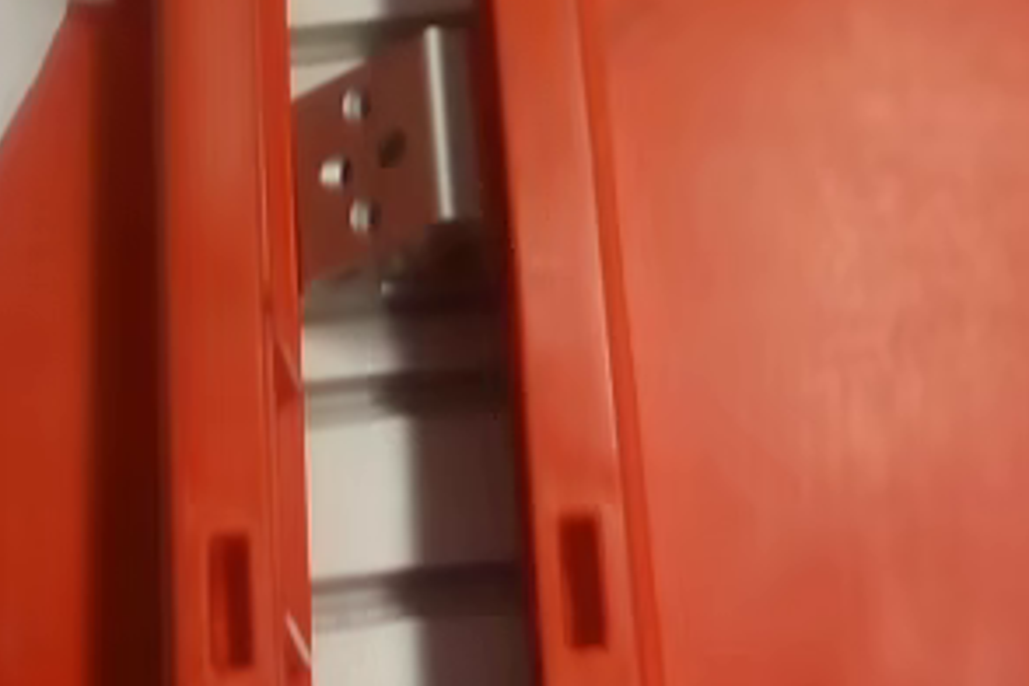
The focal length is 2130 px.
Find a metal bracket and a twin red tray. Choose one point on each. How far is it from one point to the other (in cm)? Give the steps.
Metal bracket: pixel (386, 131), depth ~ 42.2 cm
Twin red tray: pixel (1023, 575), depth ~ 41.8 cm
Gap in the image plane ~ 15.2 cm
Depth gap = 42.2 - 41.8 = 0.4 cm
Distance = sqrt(gap in the image plane**2 + depth gap**2) = sqrt(15.2**2 + 0.4**2) = 15.2 cm
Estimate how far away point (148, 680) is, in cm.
40.3
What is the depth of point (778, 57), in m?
0.462
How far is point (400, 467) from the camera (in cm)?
42.5
